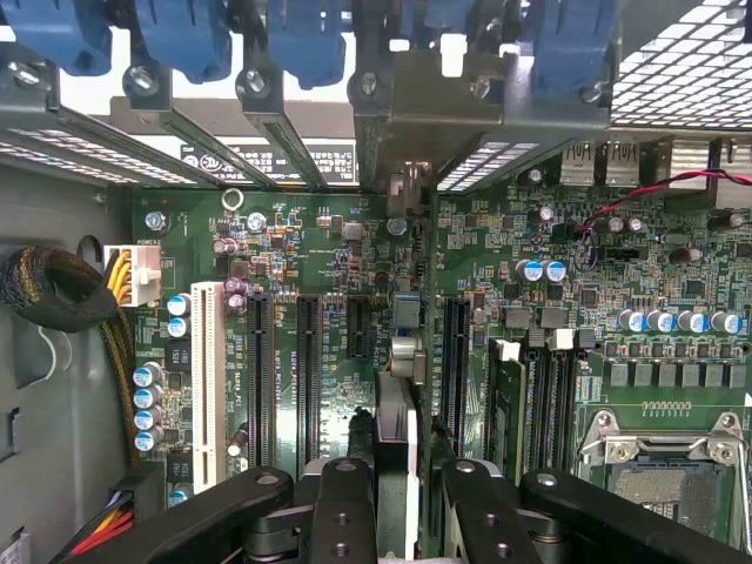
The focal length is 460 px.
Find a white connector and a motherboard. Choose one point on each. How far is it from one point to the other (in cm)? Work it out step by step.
White connector: pixel (145, 282), depth ≈ 17.6 cm
Motherboard: pixel (591, 358), depth ≈ 20.0 cm
Difference in the image plane ≈ 18.5 cm
Depth difference = 20.0 - 17.6 = 2.4 cm
Distance = sqrt(difference in the image plane^2 + depth difference^2) = sqrt(18.5^2 + 2.4^2) = 18.7 cm
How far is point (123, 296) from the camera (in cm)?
16.8
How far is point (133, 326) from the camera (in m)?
0.193
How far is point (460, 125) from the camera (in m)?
0.087
